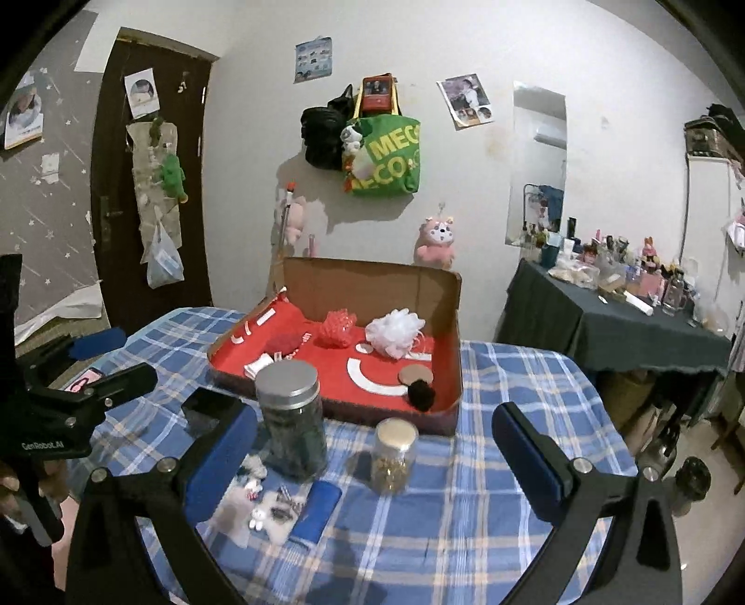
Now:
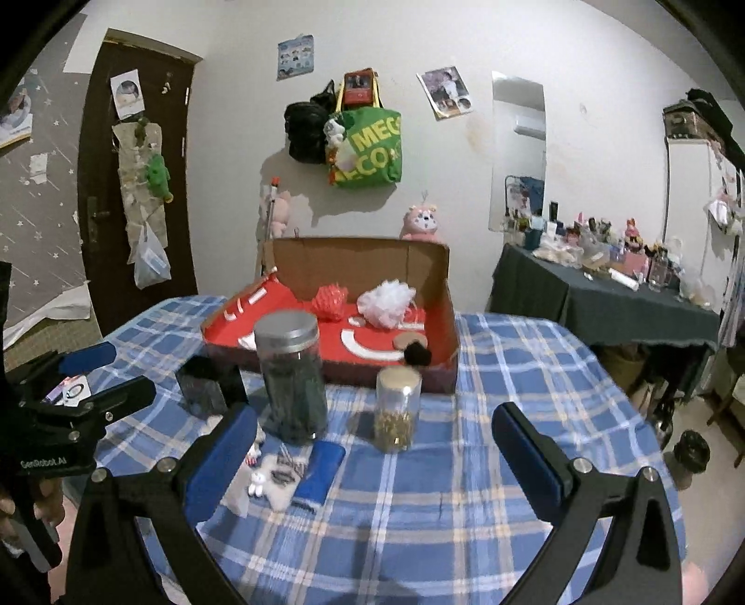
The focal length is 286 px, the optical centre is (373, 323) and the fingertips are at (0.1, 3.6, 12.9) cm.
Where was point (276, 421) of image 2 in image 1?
[277, 457]
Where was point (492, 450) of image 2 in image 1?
[482, 499]
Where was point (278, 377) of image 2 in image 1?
[279, 427]
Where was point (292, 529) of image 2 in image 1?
[288, 562]
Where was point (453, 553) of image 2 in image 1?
[432, 595]
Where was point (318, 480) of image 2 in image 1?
[314, 520]
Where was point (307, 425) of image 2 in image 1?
[306, 467]
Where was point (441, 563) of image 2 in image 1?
[419, 602]
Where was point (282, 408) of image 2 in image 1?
[282, 447]
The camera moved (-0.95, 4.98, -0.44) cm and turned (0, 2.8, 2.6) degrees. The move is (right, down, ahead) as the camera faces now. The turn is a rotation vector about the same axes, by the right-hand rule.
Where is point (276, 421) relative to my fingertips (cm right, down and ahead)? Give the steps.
In image 1: (277, 457)
Lens distortion: too large to triangulate
Estimated depth ≈ 26.3 cm
Right of the camera ≈ -9.7 cm
Down from the camera ≈ 9.9 cm
From the fingertips = (right, down, depth) - fingertips = (-9.7, 9.9, 26.3) - (0.1, 3.6, 12.9) = (-9.8, 6.3, 13.4) cm
If I closed now, would that point be between the fingertips? no
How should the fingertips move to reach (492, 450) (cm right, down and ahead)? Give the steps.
In image 1: (482, 499)
Lens distortion: too large to triangulate
Estimated depth ≈ 24.7 cm
Right of the camera ≈ 11.9 cm
Down from the camera ≈ 12.7 cm
From the fingertips = (right, down, depth) - fingertips = (11.9, 12.7, 24.7) - (0.1, 3.6, 12.9) = (11.8, 9.1, 11.8) cm
If I closed now, would that point be between the fingertips? no
